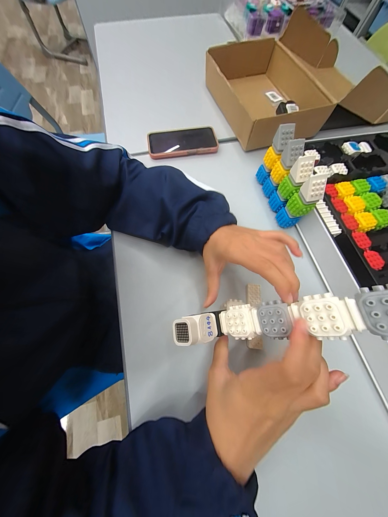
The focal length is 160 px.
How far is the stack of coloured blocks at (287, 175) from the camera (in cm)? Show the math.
Opposite edges: (274, 135), (311, 210)
True size parallel to the image plane ≈ 15.9 cm
Size in the image = √((311 − 274)² + (210 − 135)²) = 84 px
Depth = focal length × true size ÷ size in the image = 160 × 15.9 ÷ 84 = 30.3 cm
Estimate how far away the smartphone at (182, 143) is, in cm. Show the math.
Opposite edges: (148, 146), (217, 139)
True size parallel to the image plane ≈ 17.3 cm
Size in the image = √((217 − 148)² + (146 − 139)²) = 69 px
Depth = focal length × true size ÷ size in the image = 160 × 17.3 ÷ 69 = 40.1 cm
